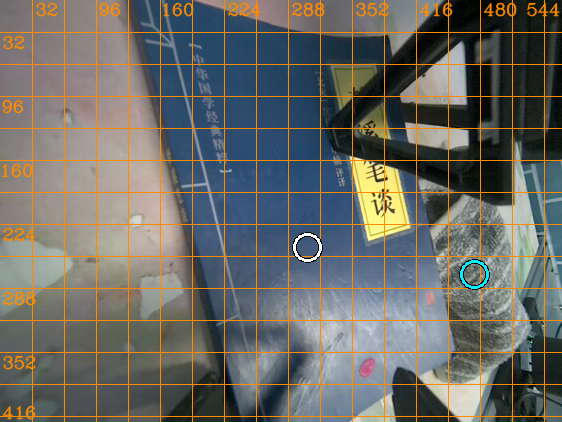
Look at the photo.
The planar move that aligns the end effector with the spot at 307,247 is 1 millimeter left and 30 millimeters up.
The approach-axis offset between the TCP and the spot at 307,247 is 39 millimeters.
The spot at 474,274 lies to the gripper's right.
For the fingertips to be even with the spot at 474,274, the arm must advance 74 millimeters.
